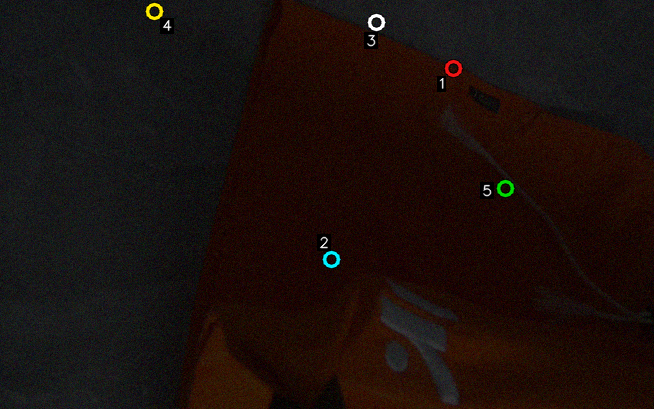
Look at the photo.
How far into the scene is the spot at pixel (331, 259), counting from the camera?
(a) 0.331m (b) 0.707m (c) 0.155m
a

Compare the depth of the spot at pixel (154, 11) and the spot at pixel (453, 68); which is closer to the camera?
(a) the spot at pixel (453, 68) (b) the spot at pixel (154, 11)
b

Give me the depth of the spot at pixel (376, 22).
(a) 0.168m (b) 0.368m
b

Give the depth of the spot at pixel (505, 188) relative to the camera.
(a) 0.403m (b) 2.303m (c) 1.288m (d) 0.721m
a

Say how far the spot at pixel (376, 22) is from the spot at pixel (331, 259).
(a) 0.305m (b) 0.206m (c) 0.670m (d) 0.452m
b

